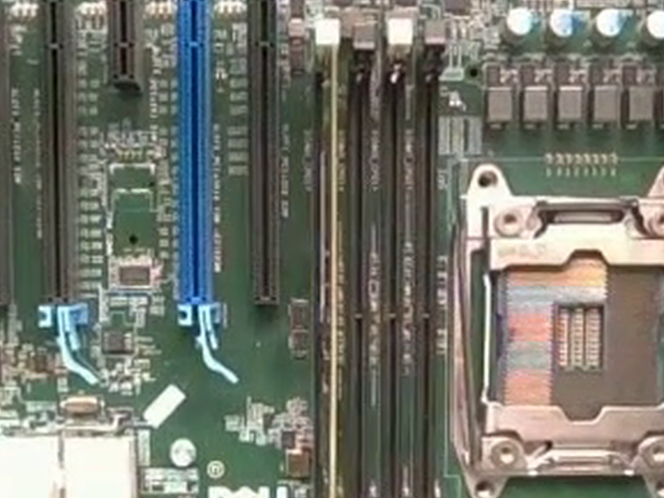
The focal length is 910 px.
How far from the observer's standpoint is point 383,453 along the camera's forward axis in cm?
27.5

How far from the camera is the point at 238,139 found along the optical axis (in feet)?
0.917

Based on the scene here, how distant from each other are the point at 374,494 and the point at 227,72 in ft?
0.446

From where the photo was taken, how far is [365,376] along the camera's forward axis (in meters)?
0.276

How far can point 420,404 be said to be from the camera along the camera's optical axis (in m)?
0.277

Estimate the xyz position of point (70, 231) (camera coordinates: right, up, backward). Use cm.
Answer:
(-7.8, 0.5, -26.9)

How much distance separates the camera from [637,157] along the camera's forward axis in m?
0.287

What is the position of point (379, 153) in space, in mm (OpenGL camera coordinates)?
(14, 28, -281)

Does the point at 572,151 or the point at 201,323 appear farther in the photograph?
the point at 572,151

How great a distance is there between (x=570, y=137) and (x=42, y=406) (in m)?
0.181

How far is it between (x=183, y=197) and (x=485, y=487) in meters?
0.129

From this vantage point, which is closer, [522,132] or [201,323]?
[201,323]

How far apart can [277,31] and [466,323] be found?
0.103m

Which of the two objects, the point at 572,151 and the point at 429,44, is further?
the point at 572,151

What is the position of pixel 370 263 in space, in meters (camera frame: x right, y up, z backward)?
(0.011, -0.005, -0.278)

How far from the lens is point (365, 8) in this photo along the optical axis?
28.4cm

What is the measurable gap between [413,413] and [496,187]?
7.3 centimetres

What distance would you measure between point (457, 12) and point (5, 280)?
0.158 meters

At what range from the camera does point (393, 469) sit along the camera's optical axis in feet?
0.902

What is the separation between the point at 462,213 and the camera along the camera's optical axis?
0.273 m

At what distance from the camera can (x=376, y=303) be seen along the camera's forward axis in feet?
0.912
